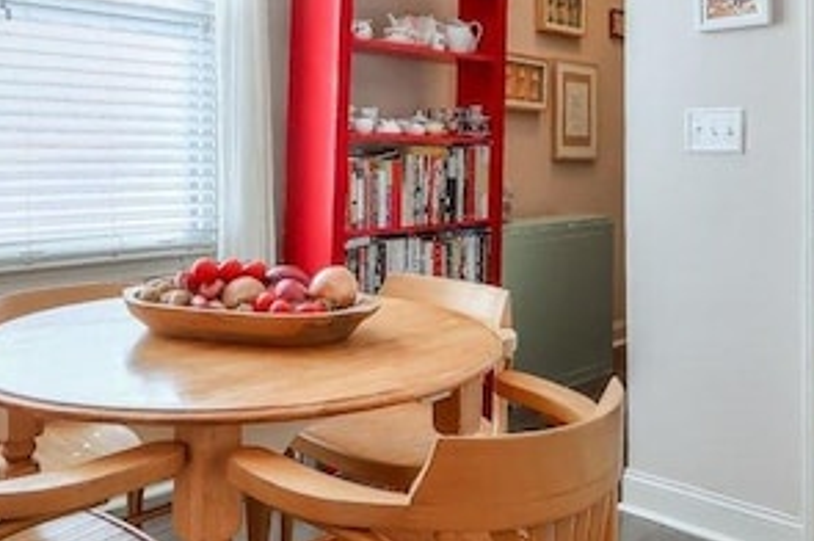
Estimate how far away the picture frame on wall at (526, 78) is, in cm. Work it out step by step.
Opposite edges: (526, 54), (526, 112)
Physical size ≈ 27.3 cm
Size in the image = 112 − 54 = 58 px
Focal length ≈ 850 px
Depth = focal length × physical size / size in the image = 850 × 27.3 / 58 = 400.1 cm
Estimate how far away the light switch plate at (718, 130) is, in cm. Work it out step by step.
Opposite edges: (684, 130), (745, 130)
Physical size ≈ 17.3 cm
Size in the image = 745 − 684 = 61 px
Depth = focal length × physical size / size in the image = 850 × 17.3 / 61 = 241.1 cm
